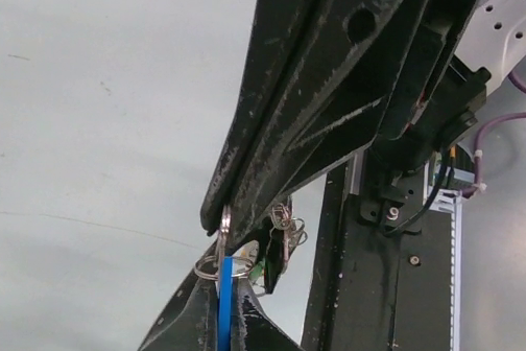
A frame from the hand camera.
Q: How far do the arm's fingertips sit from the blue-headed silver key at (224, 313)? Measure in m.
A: 0.041 m away.
